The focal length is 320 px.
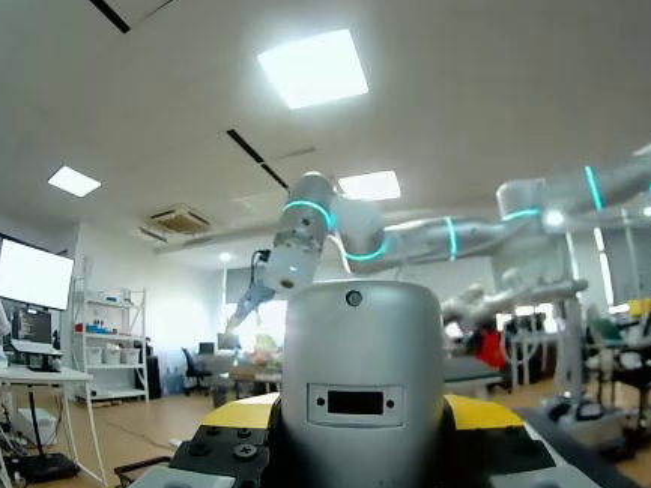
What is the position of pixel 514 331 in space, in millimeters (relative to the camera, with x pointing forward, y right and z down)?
(4268, 2973, 1375)

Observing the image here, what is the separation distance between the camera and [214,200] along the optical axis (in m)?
3.694

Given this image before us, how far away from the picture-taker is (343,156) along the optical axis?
2979 millimetres

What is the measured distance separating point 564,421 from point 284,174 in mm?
3269

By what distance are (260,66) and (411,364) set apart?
2.219m

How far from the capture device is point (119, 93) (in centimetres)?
183.9

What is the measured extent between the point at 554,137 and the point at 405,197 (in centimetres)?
193.2

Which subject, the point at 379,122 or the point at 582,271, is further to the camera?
the point at 582,271

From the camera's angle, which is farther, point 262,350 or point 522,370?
point 522,370

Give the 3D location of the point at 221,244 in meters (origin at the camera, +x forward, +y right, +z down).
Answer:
(4.846, -1.639, -0.013)

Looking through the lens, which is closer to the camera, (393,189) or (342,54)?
(342,54)

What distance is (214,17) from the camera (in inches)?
56.17

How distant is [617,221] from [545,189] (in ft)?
14.983

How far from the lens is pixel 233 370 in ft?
7.027

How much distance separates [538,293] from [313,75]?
6.540ft

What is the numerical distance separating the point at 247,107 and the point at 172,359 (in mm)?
4492

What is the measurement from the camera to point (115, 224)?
4070 millimetres

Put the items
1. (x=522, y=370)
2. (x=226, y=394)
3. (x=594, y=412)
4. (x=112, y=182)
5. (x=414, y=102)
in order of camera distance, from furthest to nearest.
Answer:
(x=226, y=394), (x=522, y=370), (x=112, y=182), (x=414, y=102), (x=594, y=412)

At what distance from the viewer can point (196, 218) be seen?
163.79 inches

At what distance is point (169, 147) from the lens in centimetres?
260.6

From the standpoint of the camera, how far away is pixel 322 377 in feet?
0.258

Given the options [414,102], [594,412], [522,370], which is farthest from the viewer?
[522,370]

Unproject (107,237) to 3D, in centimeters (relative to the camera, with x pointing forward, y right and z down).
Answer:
(422.3, -350.1, -14.8)
